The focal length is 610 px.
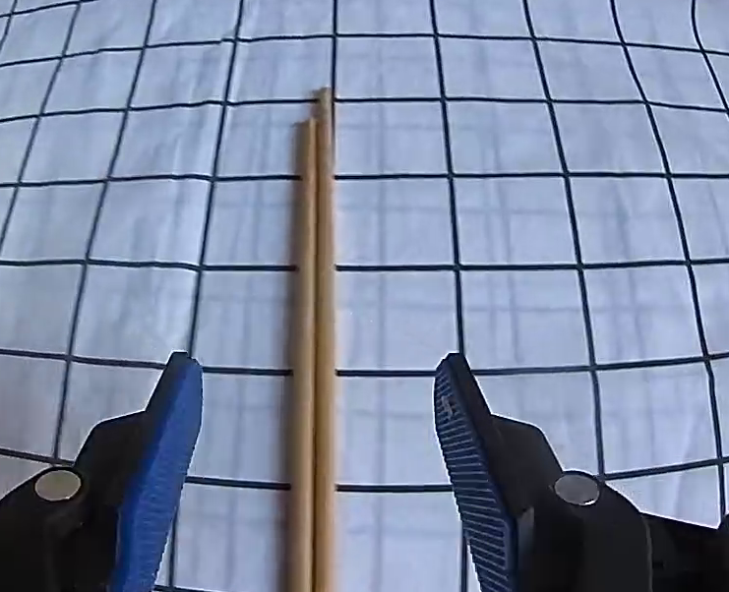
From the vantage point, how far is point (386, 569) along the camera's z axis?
0.177 meters

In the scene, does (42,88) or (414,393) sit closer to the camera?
(414,393)

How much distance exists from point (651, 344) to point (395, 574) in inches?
4.64

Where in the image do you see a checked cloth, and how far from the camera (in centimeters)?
[610,203], 22.3 centimeters

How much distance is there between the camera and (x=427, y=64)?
0.252m

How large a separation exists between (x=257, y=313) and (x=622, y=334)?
0.428 feet

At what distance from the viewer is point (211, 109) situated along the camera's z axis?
0.244 meters

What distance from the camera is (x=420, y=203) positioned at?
225mm

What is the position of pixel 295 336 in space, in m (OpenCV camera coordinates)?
(-0.023, 0.014, 0.206)

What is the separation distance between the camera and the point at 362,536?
7.13 inches

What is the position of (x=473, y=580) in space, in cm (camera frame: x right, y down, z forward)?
(3.5, 9.0, 17.5)

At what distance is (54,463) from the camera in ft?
0.615

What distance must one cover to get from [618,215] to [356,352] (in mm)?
114

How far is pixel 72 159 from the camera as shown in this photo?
23.7 centimetres

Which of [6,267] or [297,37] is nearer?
[6,267]

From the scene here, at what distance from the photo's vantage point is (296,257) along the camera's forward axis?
0.710 feet

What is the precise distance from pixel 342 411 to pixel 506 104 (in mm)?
143

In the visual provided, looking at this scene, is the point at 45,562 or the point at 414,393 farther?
the point at 414,393
